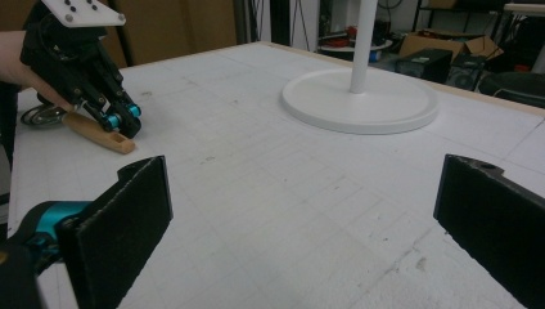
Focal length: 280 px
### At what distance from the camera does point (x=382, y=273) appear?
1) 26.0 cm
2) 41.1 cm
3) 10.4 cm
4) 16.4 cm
4)

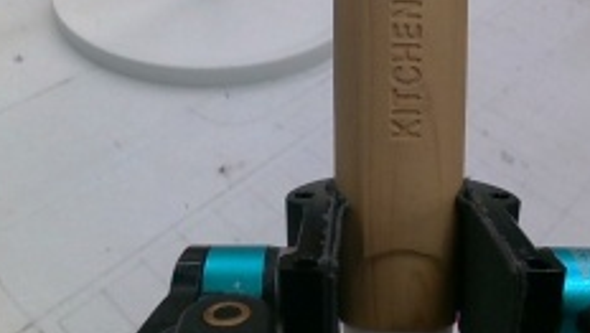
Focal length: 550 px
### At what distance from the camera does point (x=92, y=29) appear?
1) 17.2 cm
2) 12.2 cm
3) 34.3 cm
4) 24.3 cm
3)

